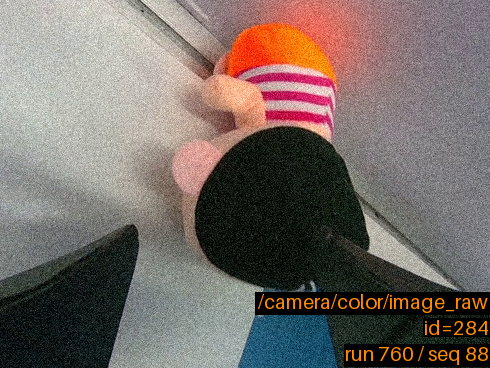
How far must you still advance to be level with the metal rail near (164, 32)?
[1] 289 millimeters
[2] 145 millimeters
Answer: [2]
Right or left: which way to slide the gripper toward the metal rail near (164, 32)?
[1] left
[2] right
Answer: [1]
